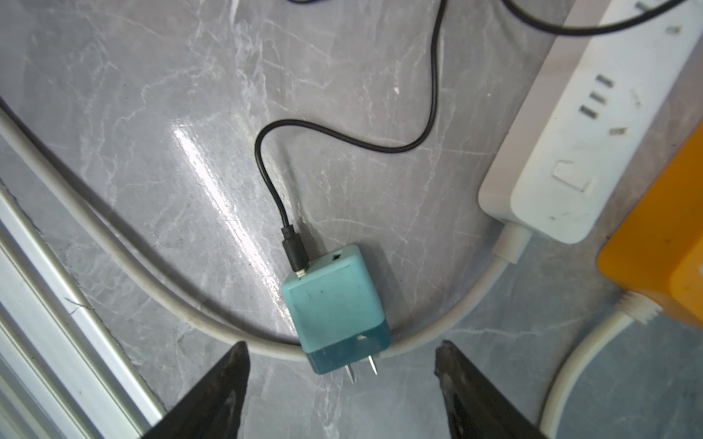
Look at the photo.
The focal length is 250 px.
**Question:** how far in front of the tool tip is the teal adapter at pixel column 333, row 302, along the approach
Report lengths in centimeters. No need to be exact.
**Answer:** 2 centimeters

